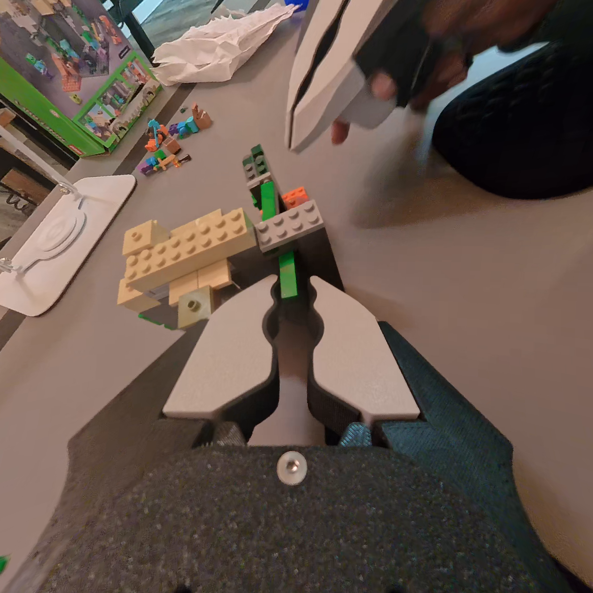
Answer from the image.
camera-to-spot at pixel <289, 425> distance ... 16.1 cm
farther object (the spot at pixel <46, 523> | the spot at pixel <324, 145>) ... The spot at pixel <324, 145>
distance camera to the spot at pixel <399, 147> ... 23.1 cm
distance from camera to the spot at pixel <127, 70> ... 43.7 cm
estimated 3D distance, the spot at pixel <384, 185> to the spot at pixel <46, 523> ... 37.5 cm
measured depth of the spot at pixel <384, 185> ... 21.9 cm
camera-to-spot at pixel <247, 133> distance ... 32.3 cm
